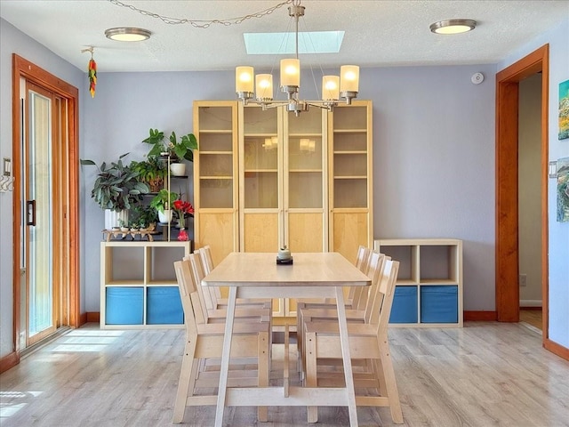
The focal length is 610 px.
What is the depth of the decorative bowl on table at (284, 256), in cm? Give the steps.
Opposite edges: (285, 245), (285, 264)
Actual size ≈ 12.1 cm
Apparent size = 264 - 245 = 19 px
Depth = focal length · actual size / apparent size = 610 · 12.1 / 19 = 388.5 cm
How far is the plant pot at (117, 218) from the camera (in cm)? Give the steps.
Opposite edges: (104, 219), (128, 219)
Actual size ≈ 22.2 cm
Apparent size = 128 - 104 = 24 px
Depth = focal length · actual size / apparent size = 610 · 22.2 / 24 = 564.2 cm
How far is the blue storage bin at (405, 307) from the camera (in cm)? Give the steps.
Opposite edges: (403, 285), (403, 323)
Actual size ≈ 35.1 cm
Apparent size = 323 - 285 = 38 px
Depth = focal length · actual size / apparent size = 610 · 35.1 / 38 = 563.4 cm
